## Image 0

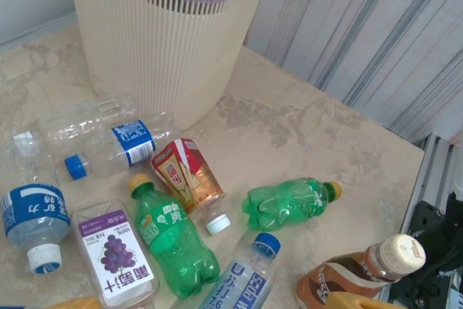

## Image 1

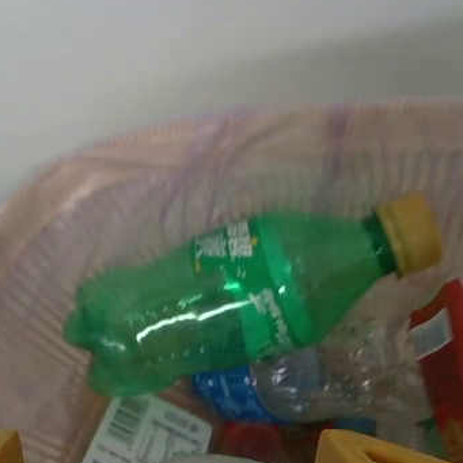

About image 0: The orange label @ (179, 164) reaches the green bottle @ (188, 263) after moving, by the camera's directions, 1.5 centimetres to the right, 11.1 centimetres down and 5.8 centimetres back.
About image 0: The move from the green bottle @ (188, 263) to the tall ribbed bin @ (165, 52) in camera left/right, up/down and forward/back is 3.0 centimetres to the left, 24.1 centimetres up and 3.3 centimetres forward.
